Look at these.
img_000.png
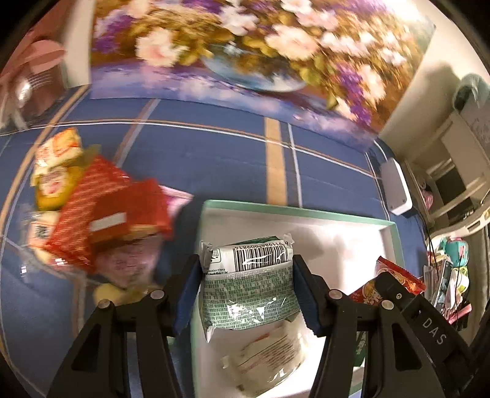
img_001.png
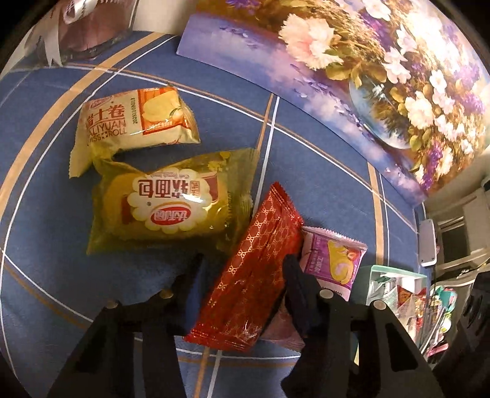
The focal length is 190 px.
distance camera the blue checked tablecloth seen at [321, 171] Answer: Its depth is about 20.1cm.
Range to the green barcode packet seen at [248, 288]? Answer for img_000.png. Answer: 9.8cm, roughly.
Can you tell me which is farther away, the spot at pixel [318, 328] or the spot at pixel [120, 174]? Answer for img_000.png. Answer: the spot at pixel [120, 174]
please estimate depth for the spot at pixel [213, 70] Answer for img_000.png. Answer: It's about 22.9cm away.
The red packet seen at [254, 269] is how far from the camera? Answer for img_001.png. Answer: Roughly 11.0cm.
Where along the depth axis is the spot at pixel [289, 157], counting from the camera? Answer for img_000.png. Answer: Close to 26.6cm.
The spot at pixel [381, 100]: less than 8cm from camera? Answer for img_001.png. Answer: Nope.
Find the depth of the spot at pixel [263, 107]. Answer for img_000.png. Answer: About 28.4cm.
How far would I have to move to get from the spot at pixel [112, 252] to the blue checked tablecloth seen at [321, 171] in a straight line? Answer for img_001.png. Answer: Estimated: 21.5cm.
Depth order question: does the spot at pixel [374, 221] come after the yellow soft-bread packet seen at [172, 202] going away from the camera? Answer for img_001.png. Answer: Yep.
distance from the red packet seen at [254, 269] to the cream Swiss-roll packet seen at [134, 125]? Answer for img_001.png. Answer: Somewhere around 12.0cm.
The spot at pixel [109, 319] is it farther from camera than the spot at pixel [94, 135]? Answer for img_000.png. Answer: Nope.
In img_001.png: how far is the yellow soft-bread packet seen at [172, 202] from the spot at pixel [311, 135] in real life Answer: roughly 20.1cm
